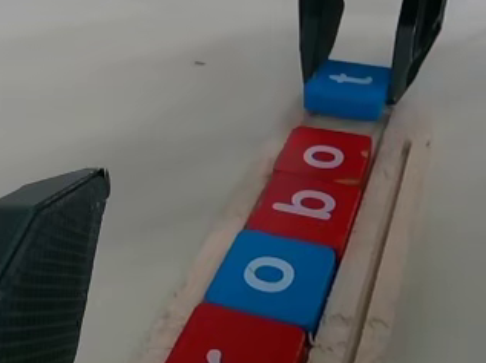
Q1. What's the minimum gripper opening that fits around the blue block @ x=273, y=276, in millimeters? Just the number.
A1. 29

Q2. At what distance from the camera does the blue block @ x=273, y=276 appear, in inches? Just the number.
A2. 6.3

